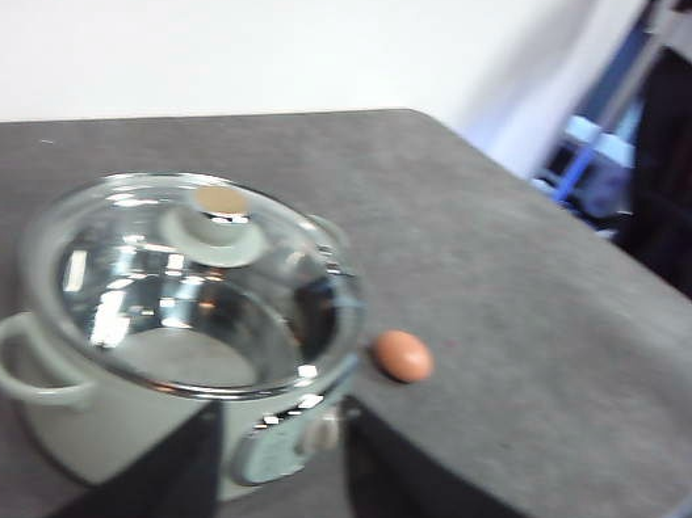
Prompt: From the fingertips, how far forward (along the gripper axis) is the lid @ x=188, y=276 in centimetres? Number only.
Response: 36.6

Prompt: Please say distance from gripper finger tip until the pot @ x=117, y=415. Report lengths in centimetres. Number only.
Response: 23.7

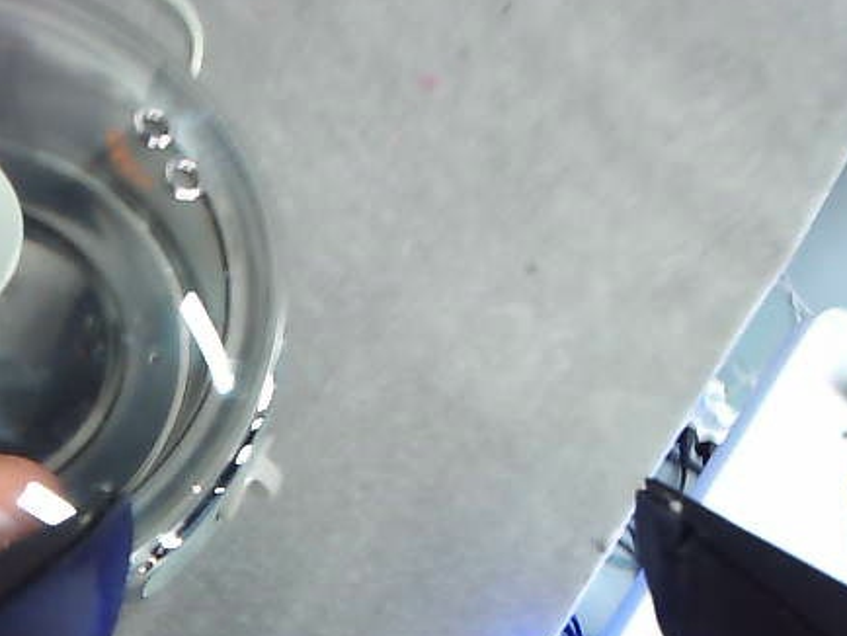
Prompt: From the fingertips, how far forward (along the gripper axis) is the lid @ x=40, y=258 in centimetres? Number only.
Response: 29.1

